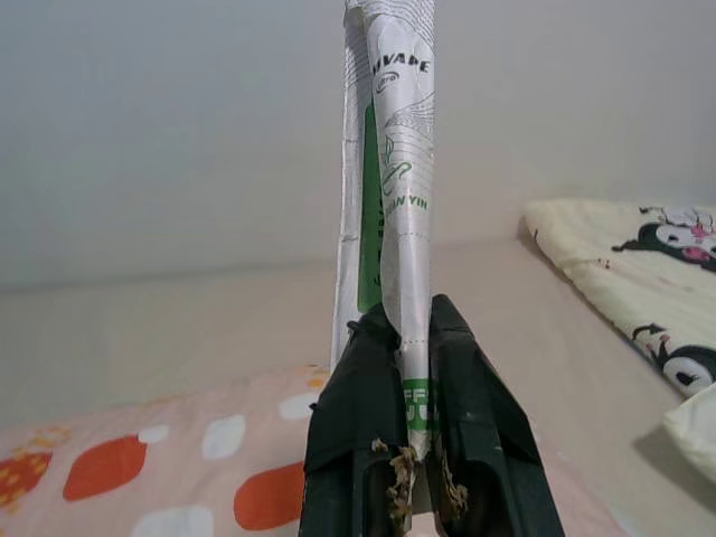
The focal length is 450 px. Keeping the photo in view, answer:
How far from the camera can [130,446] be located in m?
0.381

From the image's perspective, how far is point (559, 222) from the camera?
920mm

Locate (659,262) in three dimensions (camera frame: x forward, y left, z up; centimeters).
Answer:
(83.4, -55.9, -0.7)

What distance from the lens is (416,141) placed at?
0.325ft

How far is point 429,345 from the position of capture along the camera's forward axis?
0.079 meters

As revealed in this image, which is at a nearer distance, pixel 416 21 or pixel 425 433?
pixel 425 433

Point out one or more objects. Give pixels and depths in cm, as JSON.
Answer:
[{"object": "green-and-white tube", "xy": [388, 168], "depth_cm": 9.9}]

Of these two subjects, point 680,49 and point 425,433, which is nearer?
point 425,433

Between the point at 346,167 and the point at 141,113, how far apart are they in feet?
2.707

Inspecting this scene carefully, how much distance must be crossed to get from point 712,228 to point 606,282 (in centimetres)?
31.9

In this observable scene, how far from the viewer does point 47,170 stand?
832mm

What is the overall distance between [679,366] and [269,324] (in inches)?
24.70

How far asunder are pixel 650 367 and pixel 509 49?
0.595 metres

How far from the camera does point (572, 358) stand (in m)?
0.692

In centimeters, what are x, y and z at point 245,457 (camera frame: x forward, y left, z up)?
(37.1, 9.4, -16.4)

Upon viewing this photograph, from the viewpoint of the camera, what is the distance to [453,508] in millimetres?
65

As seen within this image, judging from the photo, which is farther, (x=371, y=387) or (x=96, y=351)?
(x=96, y=351)

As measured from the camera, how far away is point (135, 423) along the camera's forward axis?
0.407 m
